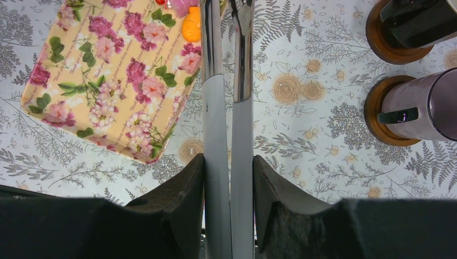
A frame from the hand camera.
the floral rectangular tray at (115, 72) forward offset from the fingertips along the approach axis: 20.3 cm
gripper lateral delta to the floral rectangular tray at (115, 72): 17.0 cm left
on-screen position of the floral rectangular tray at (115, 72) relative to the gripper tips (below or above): above
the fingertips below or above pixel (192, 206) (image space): above
